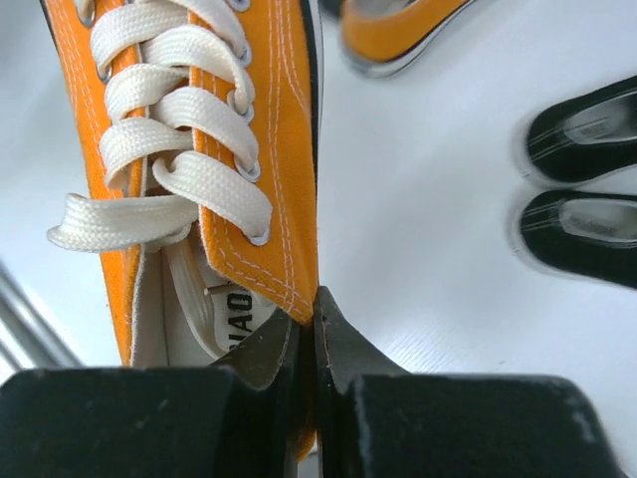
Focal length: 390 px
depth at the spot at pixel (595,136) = 24.7 cm
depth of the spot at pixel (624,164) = 27.1 cm
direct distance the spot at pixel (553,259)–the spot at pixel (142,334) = 27.8 cm
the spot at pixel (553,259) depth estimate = 28.0 cm
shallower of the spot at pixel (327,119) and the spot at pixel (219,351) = The spot at pixel (219,351)
